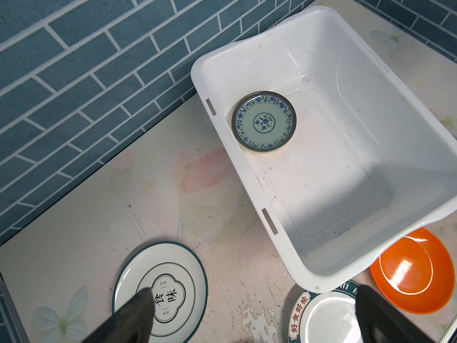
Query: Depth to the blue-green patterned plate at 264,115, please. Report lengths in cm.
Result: 48.8
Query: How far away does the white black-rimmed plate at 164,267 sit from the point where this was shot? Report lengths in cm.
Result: 41.0
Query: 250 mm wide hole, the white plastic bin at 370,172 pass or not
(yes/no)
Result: no
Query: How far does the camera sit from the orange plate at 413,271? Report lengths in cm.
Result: 39.3
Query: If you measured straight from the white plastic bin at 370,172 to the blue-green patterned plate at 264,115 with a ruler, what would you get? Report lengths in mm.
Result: 267
